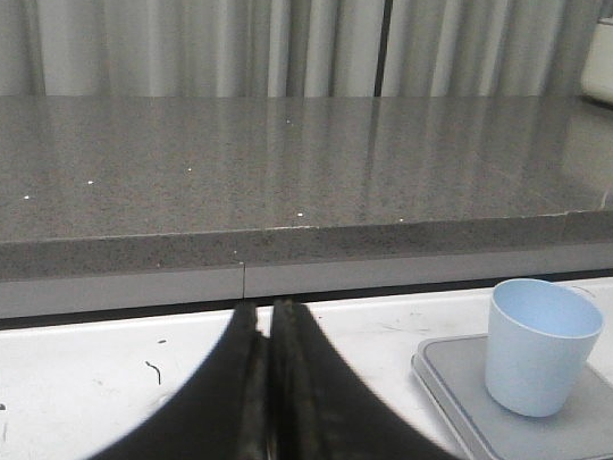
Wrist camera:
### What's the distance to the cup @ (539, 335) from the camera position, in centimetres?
38 cm

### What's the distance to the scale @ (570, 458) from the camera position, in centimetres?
39 cm

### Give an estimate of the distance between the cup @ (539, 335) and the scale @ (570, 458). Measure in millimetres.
91 mm

